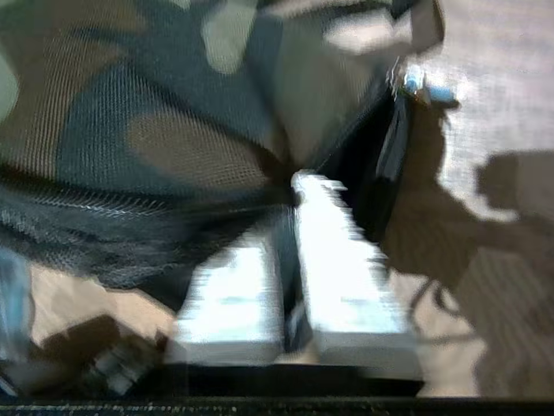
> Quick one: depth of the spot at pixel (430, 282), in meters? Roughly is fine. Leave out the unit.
0.38
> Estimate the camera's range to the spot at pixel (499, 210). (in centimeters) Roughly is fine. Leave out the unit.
35
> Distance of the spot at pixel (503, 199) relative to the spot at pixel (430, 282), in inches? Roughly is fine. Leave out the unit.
4
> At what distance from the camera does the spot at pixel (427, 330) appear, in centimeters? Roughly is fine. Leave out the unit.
39
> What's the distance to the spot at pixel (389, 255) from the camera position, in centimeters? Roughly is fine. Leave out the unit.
39
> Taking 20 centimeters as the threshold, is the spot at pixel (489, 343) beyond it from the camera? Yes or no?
Yes.
